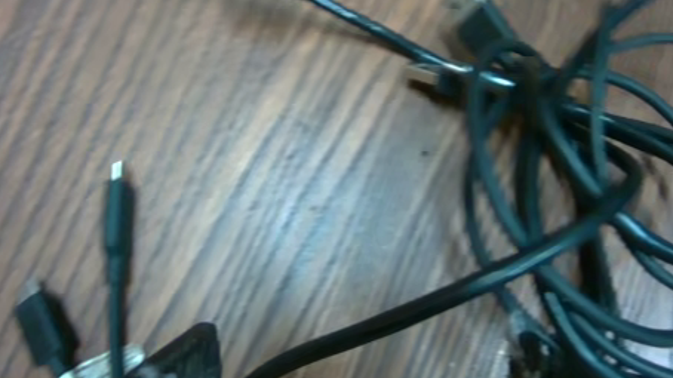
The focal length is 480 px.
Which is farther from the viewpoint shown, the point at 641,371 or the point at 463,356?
the point at 463,356

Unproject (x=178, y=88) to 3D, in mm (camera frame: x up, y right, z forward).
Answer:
(38, -59, 185)

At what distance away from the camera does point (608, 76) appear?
0.543ft

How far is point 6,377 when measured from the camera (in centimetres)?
16.4

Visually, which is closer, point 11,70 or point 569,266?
point 569,266

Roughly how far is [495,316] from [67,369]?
0.465 feet

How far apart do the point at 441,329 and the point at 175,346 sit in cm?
10.4

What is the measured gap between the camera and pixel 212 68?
0.613 ft

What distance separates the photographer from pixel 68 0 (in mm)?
195

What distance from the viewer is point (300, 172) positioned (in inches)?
6.96

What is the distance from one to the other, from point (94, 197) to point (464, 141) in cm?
13.5

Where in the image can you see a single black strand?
(341,344)

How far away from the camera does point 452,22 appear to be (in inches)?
7.42

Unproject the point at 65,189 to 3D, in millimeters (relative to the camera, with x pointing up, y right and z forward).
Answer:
(0, -96, 178)

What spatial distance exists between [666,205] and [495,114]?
0.252 ft

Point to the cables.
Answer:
(639, 211)

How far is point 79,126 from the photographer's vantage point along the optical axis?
0.600ft

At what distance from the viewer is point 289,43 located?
0.188m
